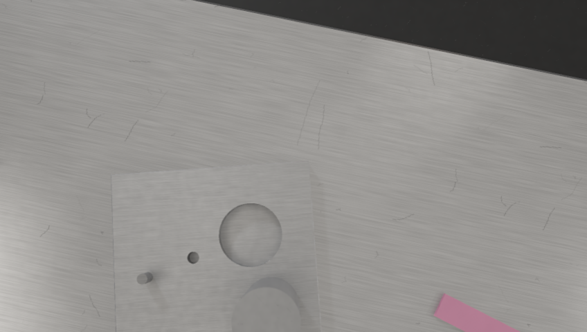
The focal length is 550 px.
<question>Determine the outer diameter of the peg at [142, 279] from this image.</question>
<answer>0.6 centimetres</answer>
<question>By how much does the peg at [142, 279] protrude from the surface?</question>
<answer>1.3 centimetres</answer>
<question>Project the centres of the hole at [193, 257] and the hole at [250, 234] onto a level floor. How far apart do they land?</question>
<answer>3.8 centimetres</answer>
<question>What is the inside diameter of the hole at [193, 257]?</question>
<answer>0.7 centimetres</answer>
